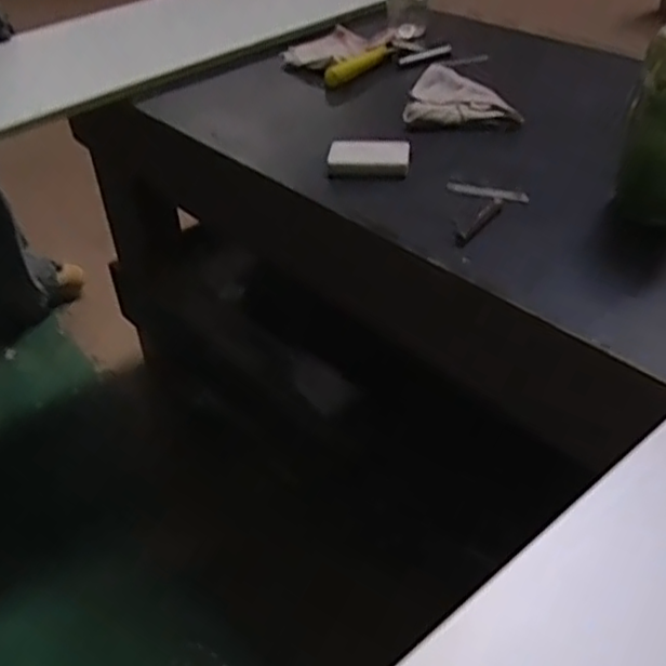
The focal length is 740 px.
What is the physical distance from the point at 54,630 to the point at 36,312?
3.437ft

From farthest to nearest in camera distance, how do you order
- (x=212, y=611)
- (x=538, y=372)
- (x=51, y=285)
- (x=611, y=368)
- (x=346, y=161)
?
(x=51, y=285) → (x=212, y=611) → (x=346, y=161) → (x=538, y=372) → (x=611, y=368)

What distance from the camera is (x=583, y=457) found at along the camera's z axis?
829mm

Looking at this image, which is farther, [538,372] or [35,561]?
[35,561]

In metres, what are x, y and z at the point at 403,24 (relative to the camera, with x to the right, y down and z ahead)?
(0.133, -0.581, 1.424)

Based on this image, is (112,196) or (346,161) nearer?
(346,161)

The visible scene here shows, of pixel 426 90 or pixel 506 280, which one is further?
pixel 426 90

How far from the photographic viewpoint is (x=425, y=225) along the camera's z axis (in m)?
0.84

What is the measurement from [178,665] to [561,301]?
91.8cm

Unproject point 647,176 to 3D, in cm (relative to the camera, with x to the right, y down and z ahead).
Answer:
(34.8, -17.3, 83.7)

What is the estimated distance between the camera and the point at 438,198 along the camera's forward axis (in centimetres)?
91.5

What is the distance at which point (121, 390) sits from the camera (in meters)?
1.82

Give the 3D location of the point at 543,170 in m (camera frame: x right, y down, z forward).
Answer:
(0.253, -0.196, 0.909)

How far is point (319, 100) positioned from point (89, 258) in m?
1.27

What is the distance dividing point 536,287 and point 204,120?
23.19 inches

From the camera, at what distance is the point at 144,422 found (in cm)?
170.7

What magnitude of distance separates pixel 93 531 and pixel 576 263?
121.3 cm

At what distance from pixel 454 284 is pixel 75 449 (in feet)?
3.64

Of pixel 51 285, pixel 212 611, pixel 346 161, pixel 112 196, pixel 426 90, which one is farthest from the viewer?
pixel 51 285

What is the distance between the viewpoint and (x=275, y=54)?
4.346 ft

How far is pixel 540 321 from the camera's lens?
717 mm

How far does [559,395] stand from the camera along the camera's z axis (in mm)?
779

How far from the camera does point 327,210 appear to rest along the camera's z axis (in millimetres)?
923
